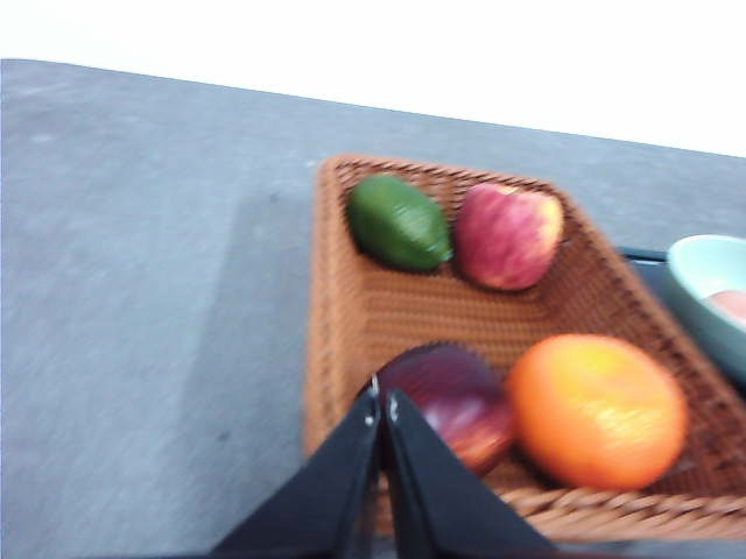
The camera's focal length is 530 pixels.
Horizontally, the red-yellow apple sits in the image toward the right.
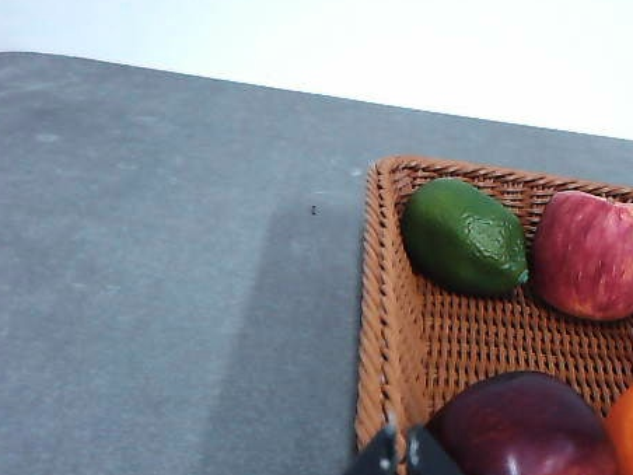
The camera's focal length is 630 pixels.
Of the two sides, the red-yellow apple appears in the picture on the right.
